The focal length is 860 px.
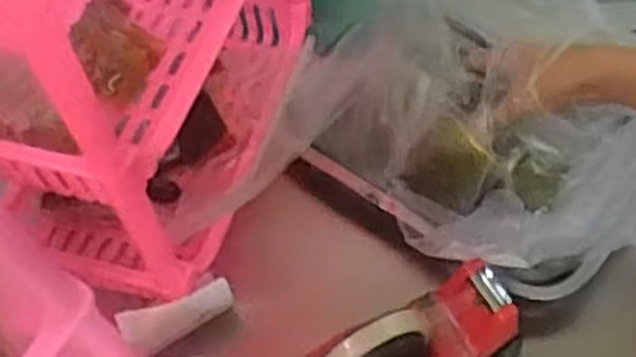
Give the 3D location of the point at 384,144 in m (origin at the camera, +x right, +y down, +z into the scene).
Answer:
(0.053, -0.027, 0.674)

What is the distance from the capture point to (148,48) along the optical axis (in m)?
0.61

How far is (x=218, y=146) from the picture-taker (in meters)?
0.74

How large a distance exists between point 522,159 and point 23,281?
15.75 inches

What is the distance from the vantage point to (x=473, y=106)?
663mm

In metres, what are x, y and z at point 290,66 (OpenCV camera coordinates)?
(-0.023, -0.096, 0.746)

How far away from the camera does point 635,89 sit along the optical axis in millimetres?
554

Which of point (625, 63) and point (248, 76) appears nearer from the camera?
point (625, 63)

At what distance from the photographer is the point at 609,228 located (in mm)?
596

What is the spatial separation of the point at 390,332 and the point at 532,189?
8.33 inches

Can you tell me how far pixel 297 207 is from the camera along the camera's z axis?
82.7 centimetres

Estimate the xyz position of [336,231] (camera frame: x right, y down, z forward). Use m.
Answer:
(0.019, 0.051, 0.847)

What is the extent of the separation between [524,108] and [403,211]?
0.403 feet

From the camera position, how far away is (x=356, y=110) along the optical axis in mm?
683

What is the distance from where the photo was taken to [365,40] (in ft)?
2.55

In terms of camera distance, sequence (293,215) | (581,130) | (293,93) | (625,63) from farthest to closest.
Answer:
(293,215)
(293,93)
(581,130)
(625,63)

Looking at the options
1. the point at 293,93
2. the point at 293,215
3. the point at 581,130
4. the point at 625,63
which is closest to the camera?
the point at 625,63

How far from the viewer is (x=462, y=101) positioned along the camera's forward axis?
0.68 meters

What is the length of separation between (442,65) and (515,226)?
178mm

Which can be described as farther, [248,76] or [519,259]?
[248,76]

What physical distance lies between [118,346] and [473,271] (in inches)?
9.20

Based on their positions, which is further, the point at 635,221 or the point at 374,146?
the point at 374,146

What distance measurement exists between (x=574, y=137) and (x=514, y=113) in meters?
0.05
